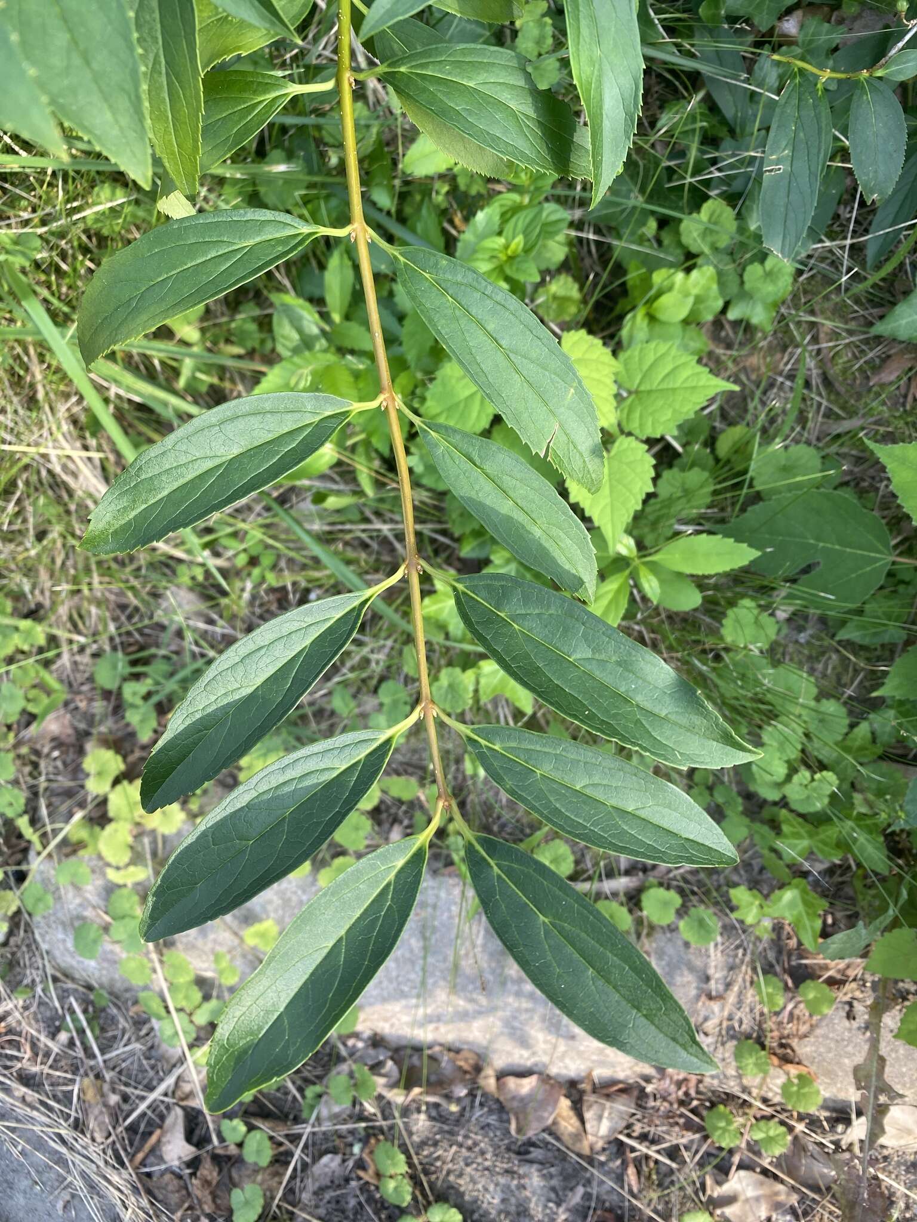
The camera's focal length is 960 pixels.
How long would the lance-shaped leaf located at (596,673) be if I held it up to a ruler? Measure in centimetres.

9.3 cm.

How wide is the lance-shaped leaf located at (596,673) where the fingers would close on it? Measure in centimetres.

Somewhere near 2.7 cm.

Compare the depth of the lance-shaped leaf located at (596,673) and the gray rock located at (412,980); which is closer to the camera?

The closer one is the lance-shaped leaf.

